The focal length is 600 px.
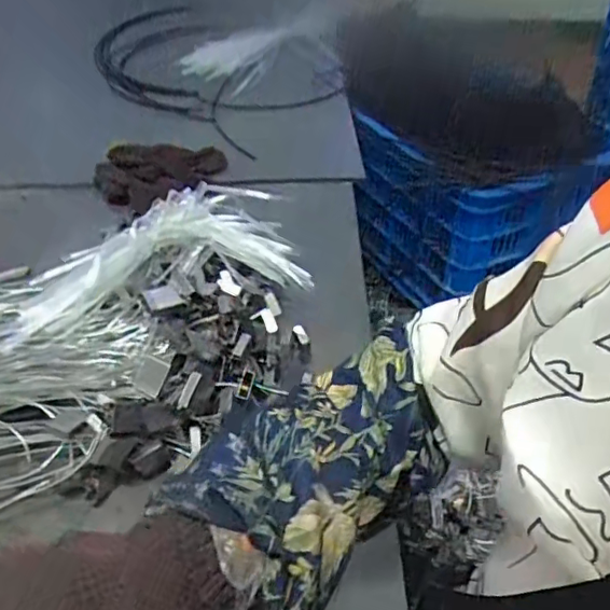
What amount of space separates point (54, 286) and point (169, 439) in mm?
236

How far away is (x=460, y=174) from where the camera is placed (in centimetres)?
92.0

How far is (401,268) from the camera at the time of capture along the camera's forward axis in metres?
1.142

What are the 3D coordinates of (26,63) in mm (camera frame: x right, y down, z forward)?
(-560, -486, 1214)

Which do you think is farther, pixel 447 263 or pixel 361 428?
pixel 447 263

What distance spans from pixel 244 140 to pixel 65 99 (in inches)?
15.41

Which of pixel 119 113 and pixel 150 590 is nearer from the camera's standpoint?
pixel 150 590

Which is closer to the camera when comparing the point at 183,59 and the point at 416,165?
the point at 416,165

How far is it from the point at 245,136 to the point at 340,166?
0.202 meters

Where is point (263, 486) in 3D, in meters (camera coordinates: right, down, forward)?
(-0.020, 0.086, 0.285)

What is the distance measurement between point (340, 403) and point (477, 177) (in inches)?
25.39

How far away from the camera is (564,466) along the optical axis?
0.790ft

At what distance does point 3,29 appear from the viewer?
1179 millimetres

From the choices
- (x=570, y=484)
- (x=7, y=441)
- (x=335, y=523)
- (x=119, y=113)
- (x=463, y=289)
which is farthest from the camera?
(x=119, y=113)

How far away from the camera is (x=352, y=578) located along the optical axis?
1.740 ft

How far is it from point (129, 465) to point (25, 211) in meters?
0.501

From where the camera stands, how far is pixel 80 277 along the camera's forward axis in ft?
2.194

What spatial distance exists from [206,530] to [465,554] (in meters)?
0.696

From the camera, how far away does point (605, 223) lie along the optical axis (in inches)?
9.21

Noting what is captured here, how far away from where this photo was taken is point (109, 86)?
1.182 m

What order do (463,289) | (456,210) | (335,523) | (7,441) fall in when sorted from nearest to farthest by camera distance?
1. (335,523)
2. (7,441)
3. (456,210)
4. (463,289)

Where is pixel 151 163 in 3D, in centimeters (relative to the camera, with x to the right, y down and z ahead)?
(-22.4, -20.7, 88.2)

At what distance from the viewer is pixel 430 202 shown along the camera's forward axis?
1.009 metres
